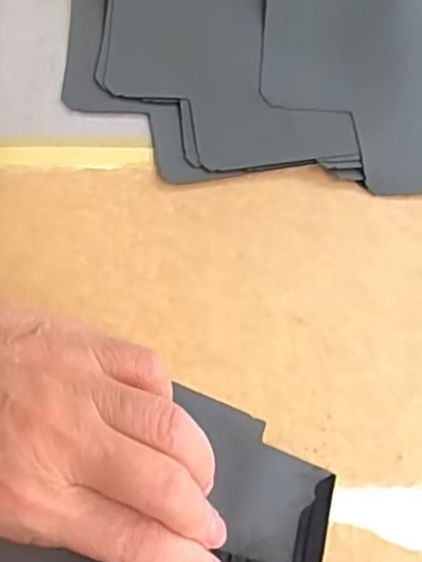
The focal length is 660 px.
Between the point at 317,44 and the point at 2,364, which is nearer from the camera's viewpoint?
the point at 2,364

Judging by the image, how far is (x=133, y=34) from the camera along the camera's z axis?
34.8 cm

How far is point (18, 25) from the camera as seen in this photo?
1.183 ft

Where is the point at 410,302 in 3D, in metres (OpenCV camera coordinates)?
(0.089, 0.010, 0.307)

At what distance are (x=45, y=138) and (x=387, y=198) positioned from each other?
17.4 cm

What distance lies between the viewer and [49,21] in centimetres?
35.7

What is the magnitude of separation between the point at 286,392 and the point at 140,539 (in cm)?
9.4

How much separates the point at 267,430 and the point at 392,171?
14.2 centimetres

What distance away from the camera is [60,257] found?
30.8 centimetres

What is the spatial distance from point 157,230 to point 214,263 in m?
0.033

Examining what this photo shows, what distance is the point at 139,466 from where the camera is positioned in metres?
0.218

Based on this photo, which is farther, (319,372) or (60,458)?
(319,372)

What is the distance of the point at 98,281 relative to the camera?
304 mm

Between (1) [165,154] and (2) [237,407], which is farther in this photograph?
(1) [165,154]

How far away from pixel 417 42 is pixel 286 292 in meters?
0.150

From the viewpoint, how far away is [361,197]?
0.328 meters

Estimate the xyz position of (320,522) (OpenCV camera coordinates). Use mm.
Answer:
(42, 94, 264)

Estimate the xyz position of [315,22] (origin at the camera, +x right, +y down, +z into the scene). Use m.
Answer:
(0.053, -0.134, 0.345)

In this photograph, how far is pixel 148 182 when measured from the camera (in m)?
0.327

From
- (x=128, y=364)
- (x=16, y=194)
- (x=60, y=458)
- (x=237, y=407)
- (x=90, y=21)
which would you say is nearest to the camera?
(x=60, y=458)

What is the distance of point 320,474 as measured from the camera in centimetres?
27.3

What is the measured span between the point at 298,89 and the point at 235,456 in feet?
0.603

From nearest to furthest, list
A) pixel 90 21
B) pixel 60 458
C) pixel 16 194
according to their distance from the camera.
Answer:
1. pixel 60 458
2. pixel 16 194
3. pixel 90 21
